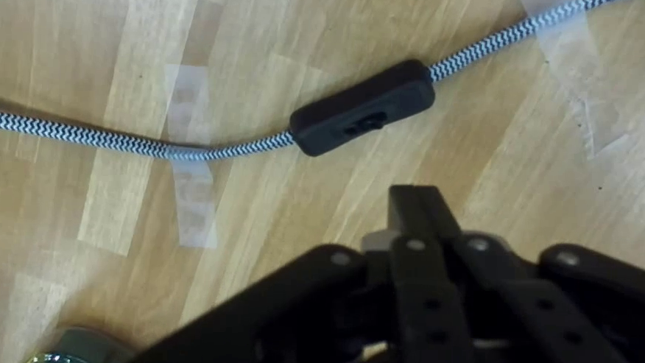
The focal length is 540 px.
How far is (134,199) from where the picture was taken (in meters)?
0.249

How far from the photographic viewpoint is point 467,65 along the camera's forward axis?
213 mm

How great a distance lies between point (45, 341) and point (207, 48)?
0.188m

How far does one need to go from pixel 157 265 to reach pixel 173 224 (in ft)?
0.086

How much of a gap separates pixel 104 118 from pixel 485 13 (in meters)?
0.163

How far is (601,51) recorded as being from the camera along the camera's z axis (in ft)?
0.680

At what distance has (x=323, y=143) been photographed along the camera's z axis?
8.39 inches

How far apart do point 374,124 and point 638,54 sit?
0.106m

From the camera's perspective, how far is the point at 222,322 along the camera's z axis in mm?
100

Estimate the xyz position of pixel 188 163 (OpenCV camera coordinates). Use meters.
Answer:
(-0.059, -0.008, 0.238)

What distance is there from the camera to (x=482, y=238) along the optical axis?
0.431ft

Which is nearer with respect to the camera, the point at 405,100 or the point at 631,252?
the point at 405,100

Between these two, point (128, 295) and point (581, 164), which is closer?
point (581, 164)

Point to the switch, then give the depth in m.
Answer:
(363,107), 0.203 m

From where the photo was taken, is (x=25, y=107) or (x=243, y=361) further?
(x=25, y=107)

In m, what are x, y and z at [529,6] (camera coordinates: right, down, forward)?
(0.078, -0.066, 0.200)

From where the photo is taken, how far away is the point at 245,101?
22.4 centimetres

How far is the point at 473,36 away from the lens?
0.206 m
